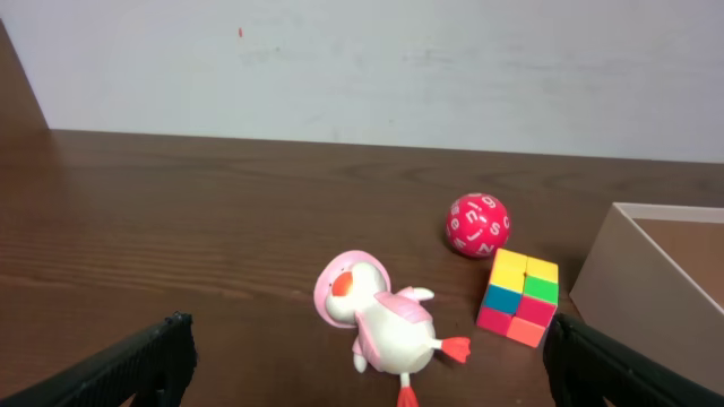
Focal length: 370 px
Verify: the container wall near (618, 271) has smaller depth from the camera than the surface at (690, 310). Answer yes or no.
No.
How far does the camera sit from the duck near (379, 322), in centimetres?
25.0
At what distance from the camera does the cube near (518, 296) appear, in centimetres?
27.1
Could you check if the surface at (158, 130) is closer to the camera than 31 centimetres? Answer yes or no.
No.
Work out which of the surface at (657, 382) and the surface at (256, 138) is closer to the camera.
surface at (657, 382)
